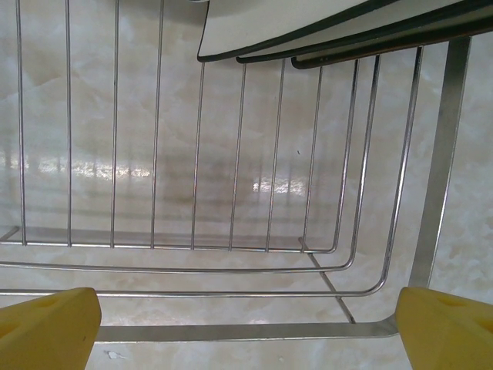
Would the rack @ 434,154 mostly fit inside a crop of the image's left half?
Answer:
no
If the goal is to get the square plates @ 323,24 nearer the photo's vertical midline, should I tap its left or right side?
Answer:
right
